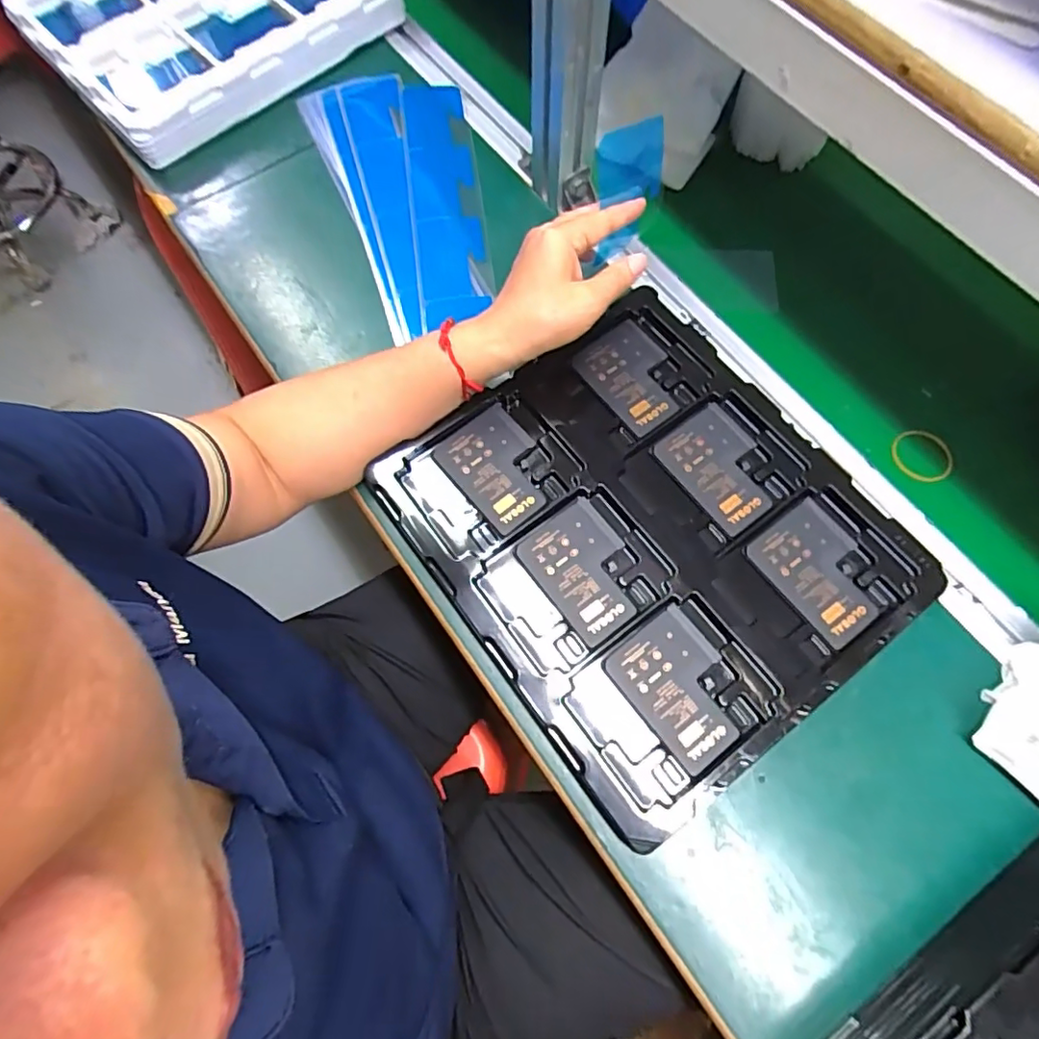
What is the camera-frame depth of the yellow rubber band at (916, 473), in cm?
46.8
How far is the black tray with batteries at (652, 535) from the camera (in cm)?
43.0
